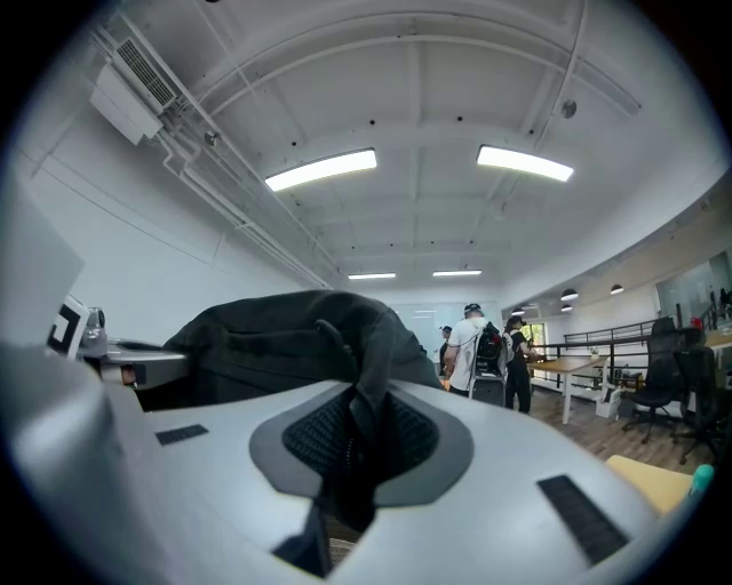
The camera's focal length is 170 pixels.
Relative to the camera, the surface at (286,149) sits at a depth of 191 centimeters.
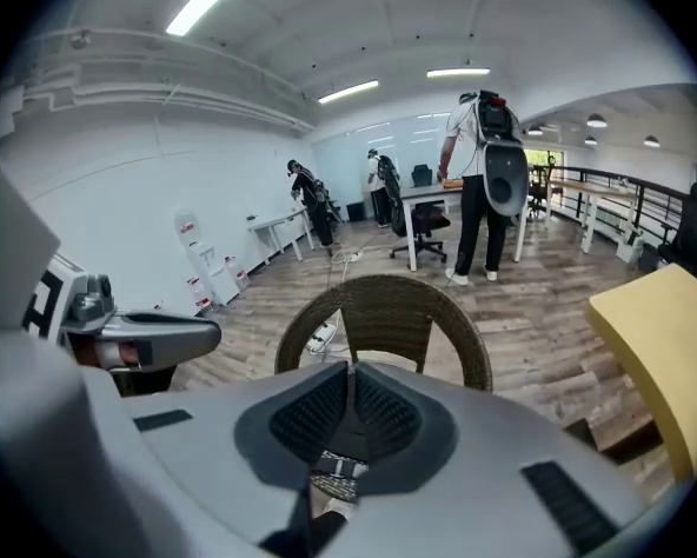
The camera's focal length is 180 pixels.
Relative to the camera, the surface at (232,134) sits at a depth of 230 centimeters.
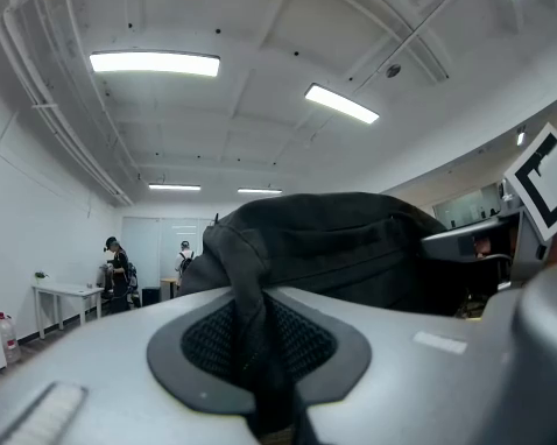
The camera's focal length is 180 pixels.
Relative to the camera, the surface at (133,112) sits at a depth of 217 centimeters.
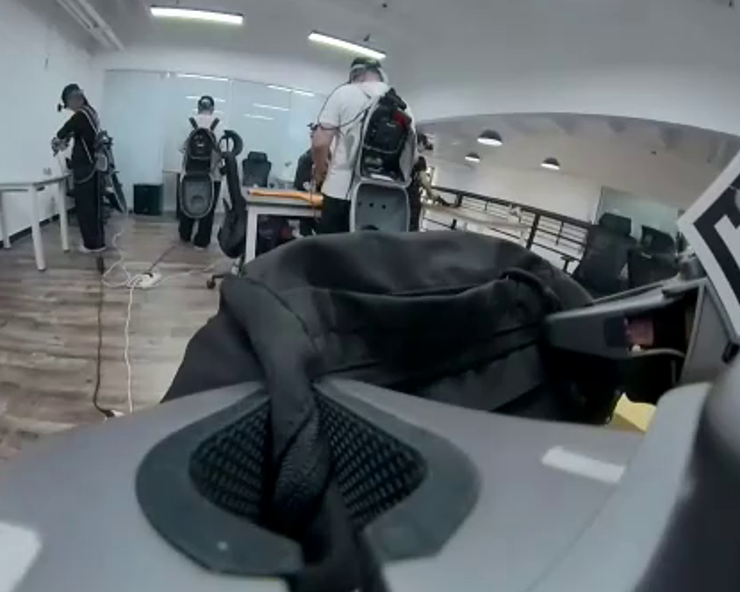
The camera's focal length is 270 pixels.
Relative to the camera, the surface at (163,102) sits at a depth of 280 centimeters.
